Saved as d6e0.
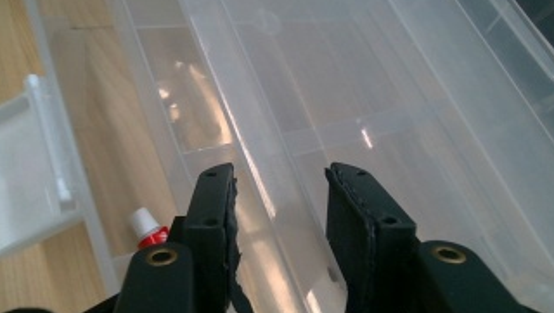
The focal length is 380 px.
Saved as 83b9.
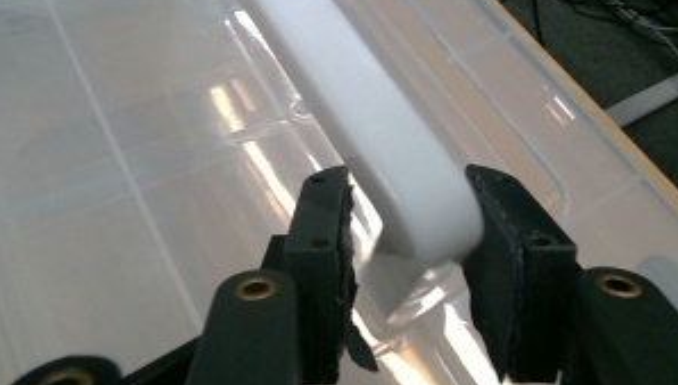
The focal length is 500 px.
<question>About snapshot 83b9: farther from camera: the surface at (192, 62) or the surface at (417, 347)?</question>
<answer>Looks like the surface at (192, 62).</answer>
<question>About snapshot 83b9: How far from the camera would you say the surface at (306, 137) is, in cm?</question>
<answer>Maybe 34.0 centimeters.</answer>
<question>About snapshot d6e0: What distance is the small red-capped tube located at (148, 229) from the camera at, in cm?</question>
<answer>22.5 centimeters or so.</answer>
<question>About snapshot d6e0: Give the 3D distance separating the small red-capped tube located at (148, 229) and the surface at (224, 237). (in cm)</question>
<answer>roughly 16.7 centimeters</answer>
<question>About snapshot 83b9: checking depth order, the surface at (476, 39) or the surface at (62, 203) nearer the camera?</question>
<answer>the surface at (62, 203)</answer>
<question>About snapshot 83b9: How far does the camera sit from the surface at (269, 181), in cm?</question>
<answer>It's roughly 32.0 centimeters from the lens.</answer>
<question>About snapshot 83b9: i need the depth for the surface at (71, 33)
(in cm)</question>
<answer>34.8 centimeters from the camera.</answer>
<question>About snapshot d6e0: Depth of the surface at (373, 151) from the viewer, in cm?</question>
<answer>Somewhere near 22.8 centimeters.</answer>
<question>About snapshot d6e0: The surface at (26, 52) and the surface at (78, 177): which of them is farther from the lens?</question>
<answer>The surface at (26, 52) is further.</answer>
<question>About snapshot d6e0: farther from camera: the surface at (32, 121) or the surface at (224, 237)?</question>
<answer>The farther one is the surface at (32, 121).</answer>
